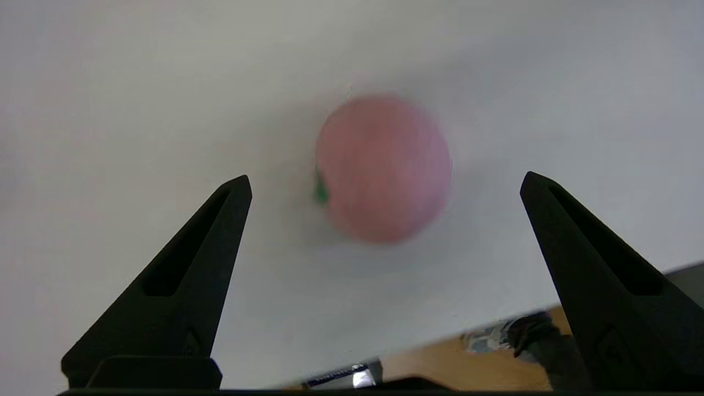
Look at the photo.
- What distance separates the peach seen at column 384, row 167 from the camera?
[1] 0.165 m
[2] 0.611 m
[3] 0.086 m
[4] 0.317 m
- [1]
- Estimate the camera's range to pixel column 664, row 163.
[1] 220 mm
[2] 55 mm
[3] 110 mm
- [1]
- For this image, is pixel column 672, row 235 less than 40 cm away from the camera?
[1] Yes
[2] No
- [1]
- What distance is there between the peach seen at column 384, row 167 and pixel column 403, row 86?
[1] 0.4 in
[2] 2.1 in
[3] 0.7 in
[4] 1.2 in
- [2]
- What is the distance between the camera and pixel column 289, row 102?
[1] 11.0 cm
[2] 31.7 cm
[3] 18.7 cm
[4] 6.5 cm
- [3]
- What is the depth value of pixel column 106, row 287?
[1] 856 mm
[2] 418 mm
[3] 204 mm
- [3]
